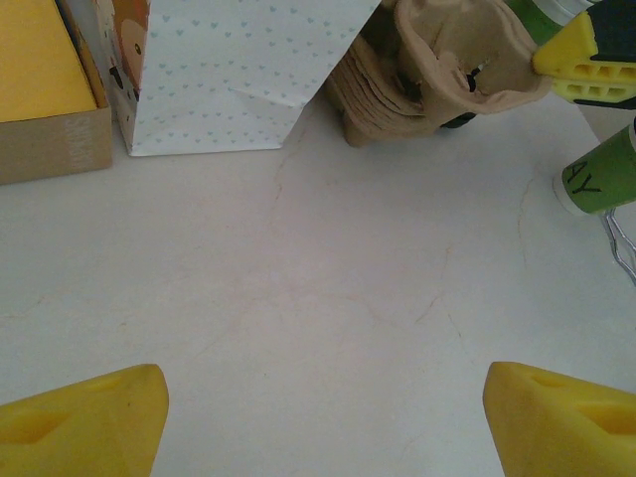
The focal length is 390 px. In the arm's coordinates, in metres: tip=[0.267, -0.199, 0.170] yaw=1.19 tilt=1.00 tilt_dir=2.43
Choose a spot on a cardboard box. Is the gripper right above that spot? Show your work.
Cardboard box: pixel (63, 144)
Spot straight below the gripper: (200, 413)
Offset right in the picture ~ -0.097 m
Offset up in the picture ~ 0.128 m
Picture right, in the arm's axes = (cos(yaw), sin(yaw)) = (cos(1.19), sin(1.19)) = (0.372, 0.928)
Picture up, in the arm's axes = (-sin(yaw), cos(yaw)) = (-0.928, 0.372)
Move = offset right * picture right + offset up * picture up = -0.097 * (0.372, 0.928) + 0.128 * (-0.928, 0.372) = (-0.155, -0.042) m
New position = tip + move = (0.267, -0.199) + (-0.155, -0.042) = (0.112, -0.241) m
Distance to move = sqrt((-0.155)**2 + (-0.042)**2) = 0.161 m
Lined up (within 0.02 m)? 0.161 >= 0.02, so no
